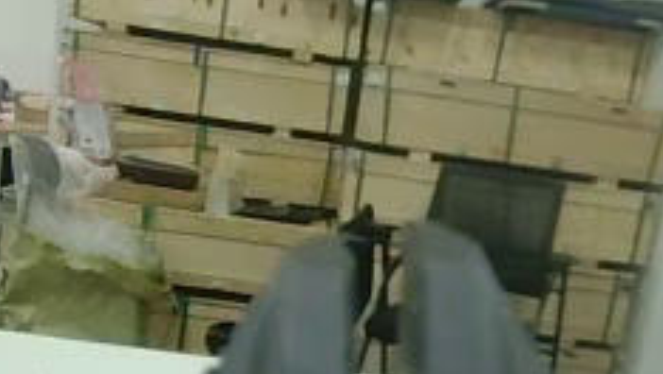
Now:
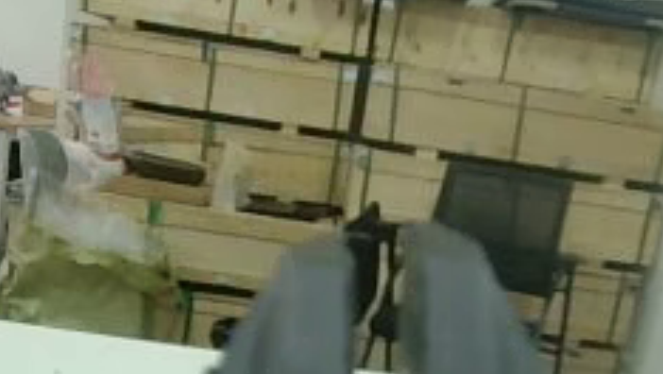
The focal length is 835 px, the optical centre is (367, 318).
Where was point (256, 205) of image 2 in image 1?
[249, 209]
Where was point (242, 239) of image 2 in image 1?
[235, 243]
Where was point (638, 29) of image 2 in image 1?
[630, 30]
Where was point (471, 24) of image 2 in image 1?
[463, 25]
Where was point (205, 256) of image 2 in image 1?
[199, 260]
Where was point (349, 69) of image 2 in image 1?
[342, 72]
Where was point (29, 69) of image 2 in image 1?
[21, 75]
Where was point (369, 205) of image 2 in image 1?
[363, 207]
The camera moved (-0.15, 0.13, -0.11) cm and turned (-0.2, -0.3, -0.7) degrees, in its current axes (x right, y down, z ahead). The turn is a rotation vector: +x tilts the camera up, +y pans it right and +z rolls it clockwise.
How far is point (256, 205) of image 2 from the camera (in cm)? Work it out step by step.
Same point in image 1: (249, 209)
Lens distortion: small
Without the rotation = (249, 209) rotated by (0.2, 0.3, 0.7) degrees = (255, 205)
Shift in x = 255 - 256 = -1 px, too small to triangulate
Estimated depth ≈ 290.2 cm
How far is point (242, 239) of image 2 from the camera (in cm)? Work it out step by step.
Same point in image 1: (235, 243)
Lens distortion: small
Without the rotation = (235, 243) rotated by (0.2, 0.3, 0.7) degrees = (240, 239)
Shift in x = 240 - 242 = -2 px, too small to triangulate
Estimated depth ≈ 283.9 cm
